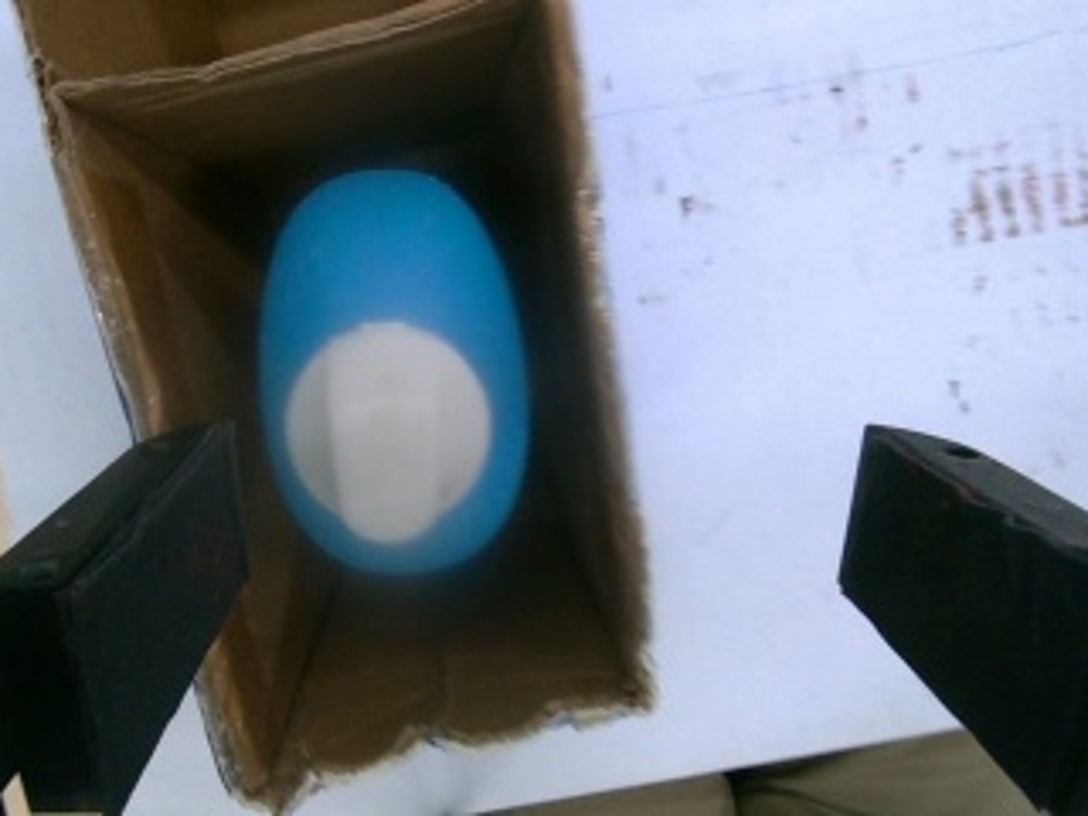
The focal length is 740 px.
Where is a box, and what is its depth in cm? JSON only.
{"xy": [222, 100], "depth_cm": 16.3}
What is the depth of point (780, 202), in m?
0.309
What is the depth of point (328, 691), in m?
0.188
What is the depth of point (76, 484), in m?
0.328
